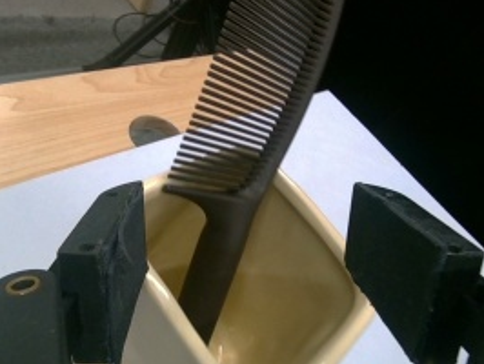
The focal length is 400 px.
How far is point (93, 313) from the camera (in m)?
0.072
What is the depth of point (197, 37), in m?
1.492
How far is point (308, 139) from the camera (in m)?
0.399
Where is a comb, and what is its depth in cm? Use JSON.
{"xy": [279, 30], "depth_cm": 13.0}
